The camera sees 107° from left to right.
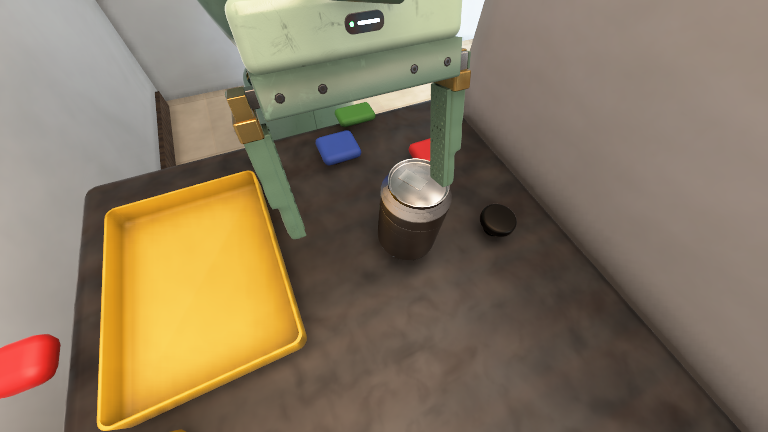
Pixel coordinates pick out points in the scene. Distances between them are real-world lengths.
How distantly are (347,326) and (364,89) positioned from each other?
0.760 feet

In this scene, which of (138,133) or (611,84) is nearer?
(611,84)

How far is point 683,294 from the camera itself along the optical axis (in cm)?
27.9

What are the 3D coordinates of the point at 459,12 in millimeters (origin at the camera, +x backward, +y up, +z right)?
(-146, 103, 38)

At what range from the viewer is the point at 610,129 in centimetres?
29.0

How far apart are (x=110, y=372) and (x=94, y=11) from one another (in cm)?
156.6

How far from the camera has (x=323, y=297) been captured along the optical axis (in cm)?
30.8

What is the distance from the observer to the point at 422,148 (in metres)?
0.410

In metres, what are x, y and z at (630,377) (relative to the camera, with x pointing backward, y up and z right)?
(-0.281, -0.158, 0.241)

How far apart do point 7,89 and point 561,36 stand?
40.15 inches

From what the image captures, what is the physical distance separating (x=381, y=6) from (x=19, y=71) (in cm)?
99.8

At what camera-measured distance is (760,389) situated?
249 mm

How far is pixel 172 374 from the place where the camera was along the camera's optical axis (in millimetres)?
261

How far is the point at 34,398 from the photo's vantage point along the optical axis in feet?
1.463

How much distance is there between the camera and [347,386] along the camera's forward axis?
0.871 ft

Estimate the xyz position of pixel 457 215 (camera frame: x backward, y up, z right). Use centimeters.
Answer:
(-37.3, 0.1, 9.5)

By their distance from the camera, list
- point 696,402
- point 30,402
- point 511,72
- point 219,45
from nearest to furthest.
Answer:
1. point 696,402
2. point 511,72
3. point 30,402
4. point 219,45

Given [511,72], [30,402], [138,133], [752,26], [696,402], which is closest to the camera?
[752,26]

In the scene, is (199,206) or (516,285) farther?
(199,206)

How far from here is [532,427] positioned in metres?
0.256

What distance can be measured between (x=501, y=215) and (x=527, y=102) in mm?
155

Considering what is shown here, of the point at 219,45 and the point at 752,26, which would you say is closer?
the point at 752,26

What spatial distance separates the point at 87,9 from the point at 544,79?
1.609m
